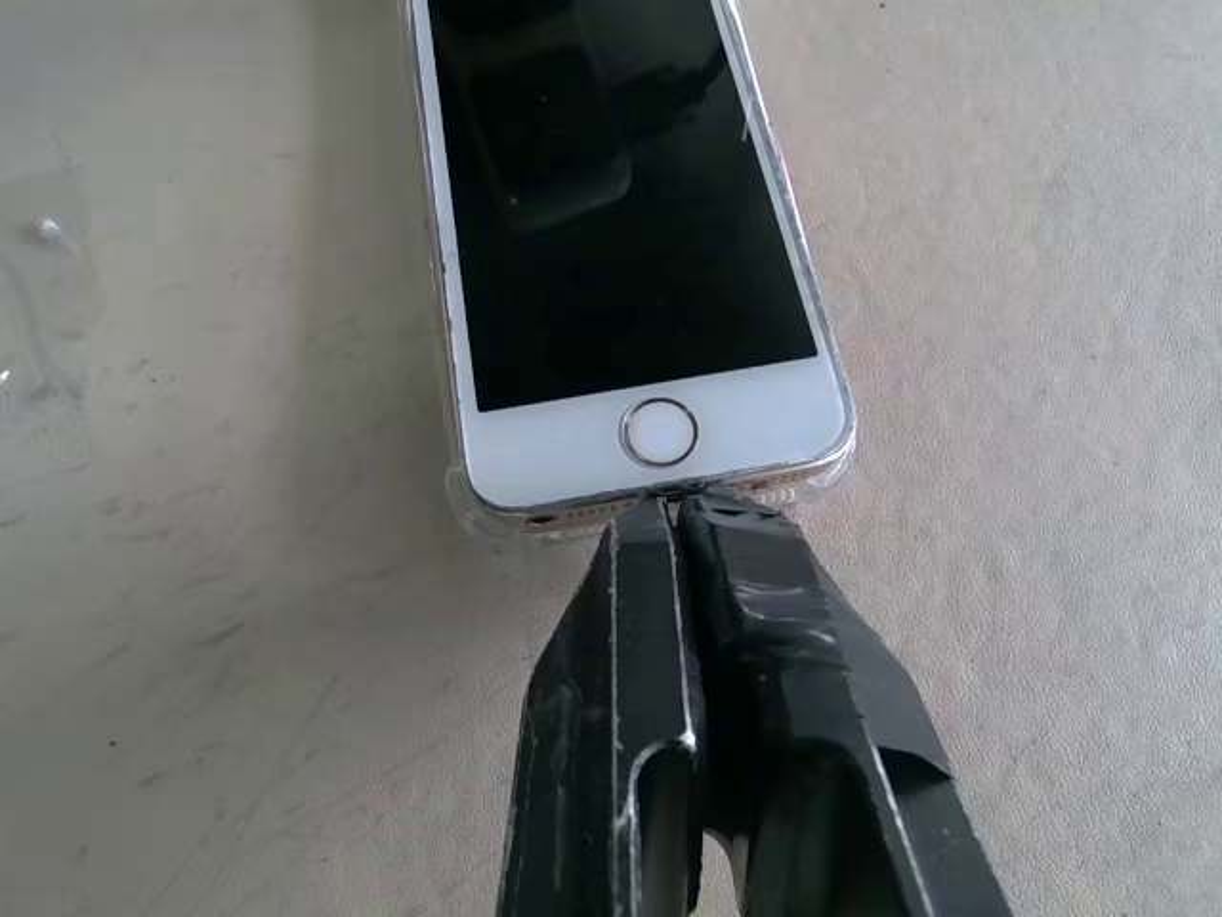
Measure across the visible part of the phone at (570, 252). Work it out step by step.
Physical size ≈ 5.7 cm
Edge pixels: (440, 267), (798, 226)
Size in the image = √((798 - 440)² + (267 - 226)²) = 360 px
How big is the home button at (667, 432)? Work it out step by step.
Physical size ≈ 1.1 cm
Edge pixels: (623, 432), (697, 432)
Size in the image = 697 - 623 = 74 px
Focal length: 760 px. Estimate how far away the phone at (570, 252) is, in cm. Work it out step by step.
Distance = focal length × physical size / size in the image = 760 × 5.7 / 360 = 12.0 cm
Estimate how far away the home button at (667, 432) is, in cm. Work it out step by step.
Distance = focal length × physical size / size in the image = 760 × 1.1 / 74 = 11.3 cm
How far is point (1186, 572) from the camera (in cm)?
11.6
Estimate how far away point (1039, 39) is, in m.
0.146
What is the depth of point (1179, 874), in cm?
10.3
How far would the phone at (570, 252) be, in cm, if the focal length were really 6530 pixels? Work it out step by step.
Distance = focal length × physical size / size in the image = 6530 × 5.7 / 360 = 103.4 cm
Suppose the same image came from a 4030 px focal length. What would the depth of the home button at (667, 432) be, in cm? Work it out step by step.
Distance = focal length × physical size / size in the image = 4030 × 1.1 / 74 = 59.9 cm
